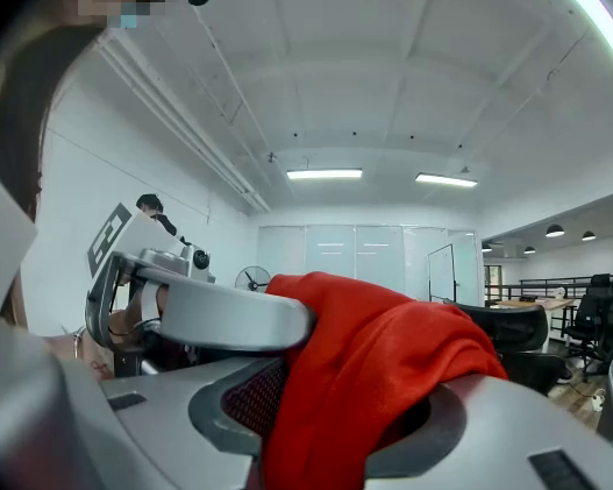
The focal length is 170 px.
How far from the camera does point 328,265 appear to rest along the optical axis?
12.751ft

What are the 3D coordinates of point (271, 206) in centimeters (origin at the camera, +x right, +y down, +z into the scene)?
(-87.6, -96.3, 437.0)

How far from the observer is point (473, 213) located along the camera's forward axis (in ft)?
11.49

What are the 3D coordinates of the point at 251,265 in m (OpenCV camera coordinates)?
(-1.311, 0.488, 4.119)

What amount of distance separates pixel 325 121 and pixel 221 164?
1907mm

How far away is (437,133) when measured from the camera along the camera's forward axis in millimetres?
2518

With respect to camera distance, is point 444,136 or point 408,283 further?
point 408,283

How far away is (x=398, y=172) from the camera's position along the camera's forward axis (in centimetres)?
367.7

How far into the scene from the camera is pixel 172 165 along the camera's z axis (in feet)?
7.03

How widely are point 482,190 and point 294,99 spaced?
190.66 inches

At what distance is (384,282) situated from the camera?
142.64 inches

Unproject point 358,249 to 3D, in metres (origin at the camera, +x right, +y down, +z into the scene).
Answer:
(1.183, 0.097, 3.851)

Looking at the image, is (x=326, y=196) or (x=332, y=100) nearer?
(x=332, y=100)

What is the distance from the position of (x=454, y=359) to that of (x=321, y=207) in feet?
13.88

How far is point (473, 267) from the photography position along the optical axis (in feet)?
10.96

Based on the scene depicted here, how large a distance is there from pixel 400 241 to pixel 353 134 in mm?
2523

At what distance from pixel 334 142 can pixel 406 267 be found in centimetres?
309.2

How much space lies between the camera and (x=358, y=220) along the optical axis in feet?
13.05

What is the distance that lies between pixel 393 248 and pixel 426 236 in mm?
901

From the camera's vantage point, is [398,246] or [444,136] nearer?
[444,136]

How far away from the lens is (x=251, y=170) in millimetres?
3921
